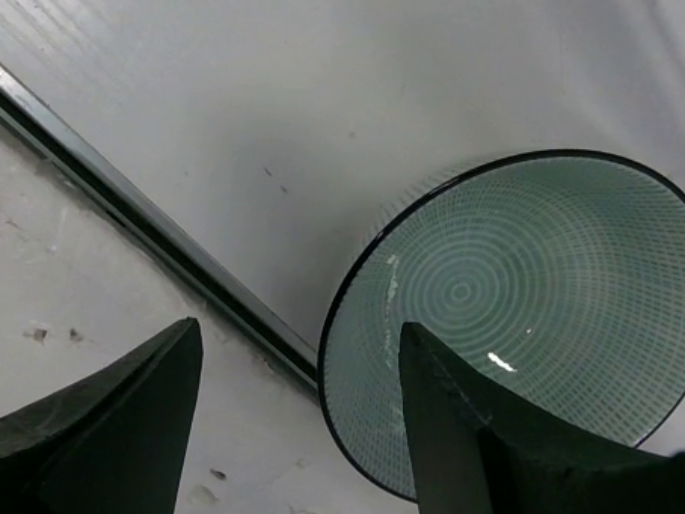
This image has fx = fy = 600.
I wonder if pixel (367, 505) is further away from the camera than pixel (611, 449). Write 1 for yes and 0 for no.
1
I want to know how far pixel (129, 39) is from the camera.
162mm
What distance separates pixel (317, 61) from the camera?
174mm
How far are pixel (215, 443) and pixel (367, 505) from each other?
72mm
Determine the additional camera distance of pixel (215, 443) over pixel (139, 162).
43mm
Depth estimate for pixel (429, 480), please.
110mm
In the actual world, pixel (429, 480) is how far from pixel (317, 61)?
120mm
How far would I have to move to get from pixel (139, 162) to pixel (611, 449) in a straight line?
149mm
